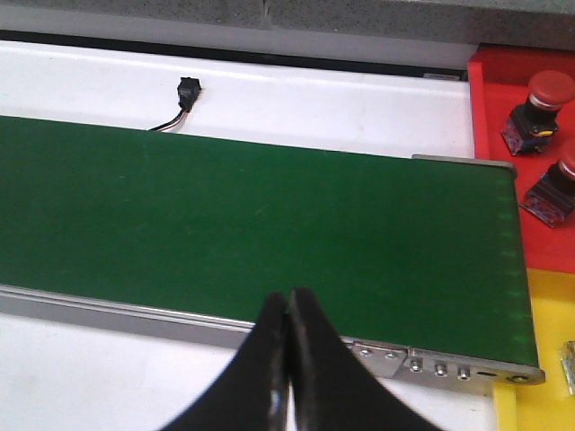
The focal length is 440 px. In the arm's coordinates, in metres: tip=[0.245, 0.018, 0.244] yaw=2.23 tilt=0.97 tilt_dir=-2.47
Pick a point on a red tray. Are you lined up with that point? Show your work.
Red tray: pixel (499, 71)
Spot straight below the gripper: (304, 429)
Gap right in the picture ~ 0.215 m
Gap up in the picture ~ 0.339 m
Picture right, in the arm's axes = (cos(yaw), sin(yaw)) = (cos(2.23), sin(2.23)) = (-0.612, 0.790)
Picture up, in the arm's axes = (-sin(yaw), cos(yaw)) = (-0.790, -0.612)
Move = gap right * picture right + gap up * picture up = 0.215 * (-0.612, 0.790) + 0.339 * (-0.790, -0.612) = (-0.399, -0.038) m
Target = tip + move = (0.245, 0.018) + (-0.399, -0.038) = (-0.154, -0.020) m
Length of the move = sqrt((-0.399)**2 + (-0.038)**2) = 0.401 m
Lined up (within 0.02 m)? 0.401 >= 0.02, so no
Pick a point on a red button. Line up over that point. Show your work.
Red button: pixel (552, 87)
Spot straight below the gripper: (304, 429)
Gap right in the picture ~ 0.214 m
Gap up in the picture ~ 0.249 m
Picture right, in the arm's axes = (cos(yaw), sin(yaw)) = (cos(2.23), sin(2.23)) = (-0.612, 0.790)
Picture up, in the arm's axes = (-sin(yaw), cos(yaw)) = (-0.790, -0.612)
Move = gap right * picture right + gap up * picture up = 0.214 * (-0.612, 0.790) + 0.249 * (-0.790, -0.612) = (-0.328, 0.017) m
Target = tip + move = (0.245, 0.018) + (-0.328, 0.017) = (-0.083, 0.035) m
Length of the move = sqrt((-0.328)**2 + 0.017**2) = 0.328 m
Lined up before the move (within 0.02 m)? 0.328 >= 0.02, so no
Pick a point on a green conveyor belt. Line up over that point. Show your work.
Green conveyor belt: pixel (164, 220)
Spot straight below the gripper: (304, 429)
Gap right in the picture ~ -0.097 m
Gap up in the picture ~ 0.139 m
Picture right, in the arm's axes = (cos(yaw), sin(yaw)) = (cos(2.23), sin(2.23)) = (-0.612, 0.790)
Picture up, in the arm's axes = (-sin(yaw), cos(yaw)) = (-0.790, -0.612)
Move = gap right * picture right + gap up * picture up = -0.097 * (-0.612, 0.790) + 0.139 * (-0.790, -0.612) = (-0.050, -0.162) m
Target = tip + move = (0.245, 0.018) + (-0.050, -0.162) = (0.195, -0.144) m
Length of the move = sqrt((-0.050)**2 + (-0.162)**2) = 0.170 m
Lined up before the move (within 0.02 m)? 0.170 >= 0.02, so no
